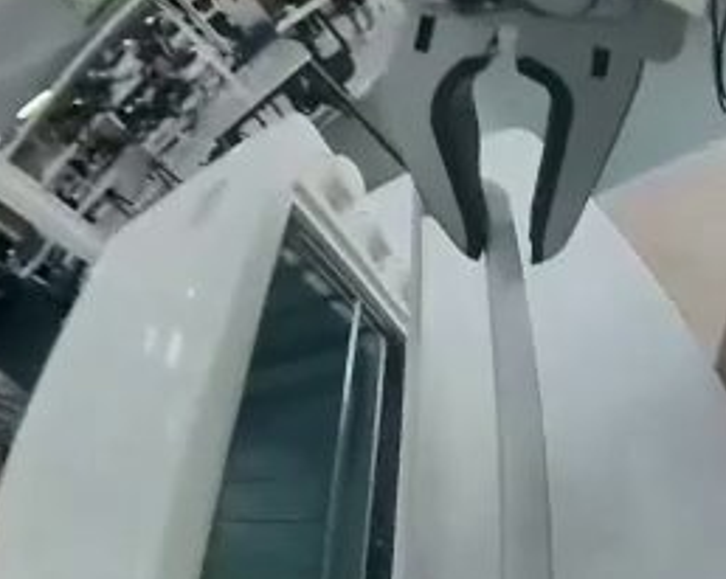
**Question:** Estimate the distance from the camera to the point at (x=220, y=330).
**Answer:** Depth: 0.190 metres.

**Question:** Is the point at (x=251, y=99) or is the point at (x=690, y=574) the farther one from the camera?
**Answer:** the point at (x=251, y=99)

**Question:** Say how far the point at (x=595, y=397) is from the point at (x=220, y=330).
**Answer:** That's roughly 0.314 metres.

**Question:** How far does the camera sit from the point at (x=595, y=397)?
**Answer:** The camera is 0.336 metres from the point at (x=595, y=397).

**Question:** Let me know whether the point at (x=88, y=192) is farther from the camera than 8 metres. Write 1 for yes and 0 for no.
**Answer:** 0

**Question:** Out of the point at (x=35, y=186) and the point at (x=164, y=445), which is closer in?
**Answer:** Pretty sure it's the point at (x=164, y=445).

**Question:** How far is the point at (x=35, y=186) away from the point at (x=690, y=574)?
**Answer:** About 4.413 metres apart.

